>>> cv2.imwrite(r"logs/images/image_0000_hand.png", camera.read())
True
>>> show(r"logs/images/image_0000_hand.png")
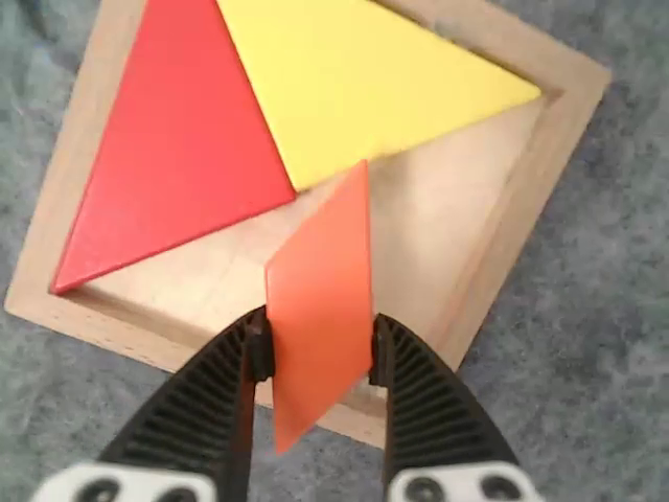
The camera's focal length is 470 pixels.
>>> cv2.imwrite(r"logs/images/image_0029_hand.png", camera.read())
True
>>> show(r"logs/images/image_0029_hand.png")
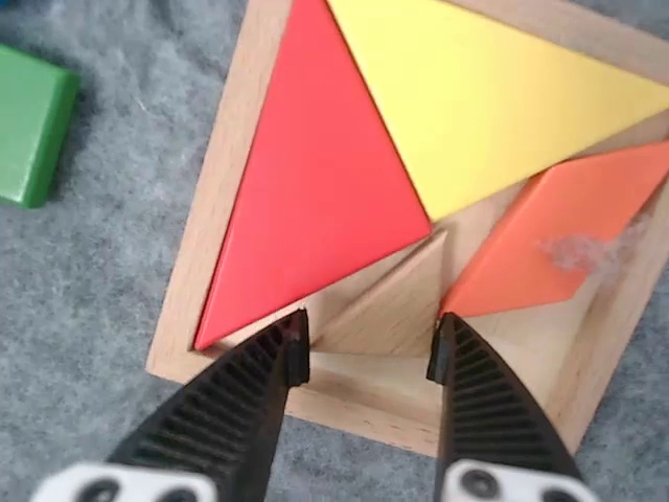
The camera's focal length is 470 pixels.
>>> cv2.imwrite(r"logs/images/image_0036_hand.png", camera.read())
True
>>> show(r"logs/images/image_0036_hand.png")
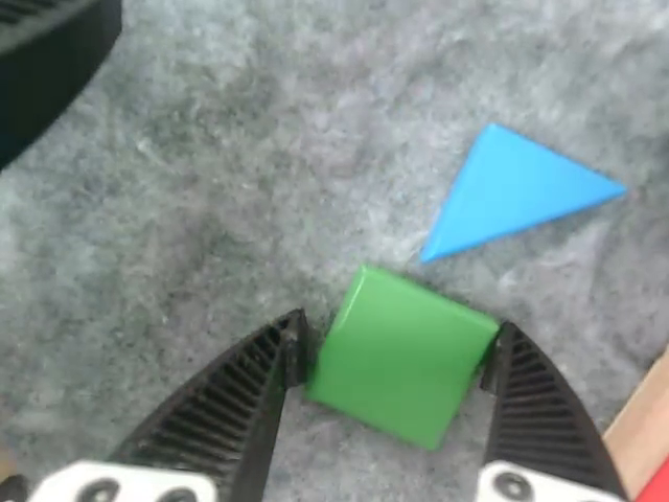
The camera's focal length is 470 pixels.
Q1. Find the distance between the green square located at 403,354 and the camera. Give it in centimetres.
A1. 11.8 centimetres

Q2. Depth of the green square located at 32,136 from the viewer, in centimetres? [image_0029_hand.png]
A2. 11.5 centimetres

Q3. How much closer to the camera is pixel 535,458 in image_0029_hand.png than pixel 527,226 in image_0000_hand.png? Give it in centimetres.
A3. 5.1 centimetres

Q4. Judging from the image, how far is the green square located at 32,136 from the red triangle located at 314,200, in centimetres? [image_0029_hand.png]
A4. 6.9 centimetres

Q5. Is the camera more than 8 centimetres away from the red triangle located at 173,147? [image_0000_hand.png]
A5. yes

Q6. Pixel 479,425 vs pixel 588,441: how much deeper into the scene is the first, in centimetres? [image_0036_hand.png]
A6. 4.3 centimetres

